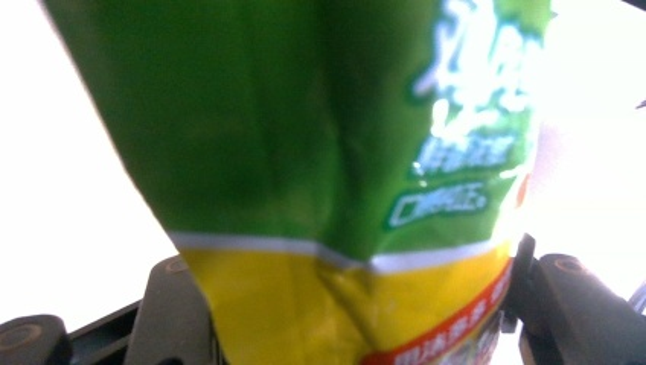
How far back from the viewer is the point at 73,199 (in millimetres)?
200

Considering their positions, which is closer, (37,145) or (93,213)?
(37,145)

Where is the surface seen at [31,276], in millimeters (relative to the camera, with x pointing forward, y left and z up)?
(201, 178, -57)

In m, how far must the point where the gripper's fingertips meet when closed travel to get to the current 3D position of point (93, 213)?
0.197

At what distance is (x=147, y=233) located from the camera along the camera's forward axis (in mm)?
295

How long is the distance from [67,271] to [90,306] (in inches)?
2.55

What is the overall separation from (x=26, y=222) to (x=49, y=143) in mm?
48

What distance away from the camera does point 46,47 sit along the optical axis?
14.4 centimetres

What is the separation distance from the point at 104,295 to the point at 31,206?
0.462 feet

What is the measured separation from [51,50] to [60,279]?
0.518 feet

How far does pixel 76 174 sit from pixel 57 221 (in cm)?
3.3

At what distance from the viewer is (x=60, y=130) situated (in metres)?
0.168

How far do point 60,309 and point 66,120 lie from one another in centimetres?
15.5

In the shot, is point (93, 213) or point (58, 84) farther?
point (93, 213)

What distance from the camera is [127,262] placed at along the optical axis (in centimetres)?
28.9

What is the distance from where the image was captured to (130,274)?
0.306 metres

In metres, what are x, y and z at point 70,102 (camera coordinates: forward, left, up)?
(0.166, 0.127, 0.040)

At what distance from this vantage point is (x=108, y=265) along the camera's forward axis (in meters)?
0.267

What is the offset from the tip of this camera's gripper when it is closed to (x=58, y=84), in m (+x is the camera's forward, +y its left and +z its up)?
(0.044, 0.134, 0.053)

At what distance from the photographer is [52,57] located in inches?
5.81

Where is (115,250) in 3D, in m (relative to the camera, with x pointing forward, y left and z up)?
(0.264, 0.166, -0.055)

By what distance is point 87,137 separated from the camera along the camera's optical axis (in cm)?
18.5
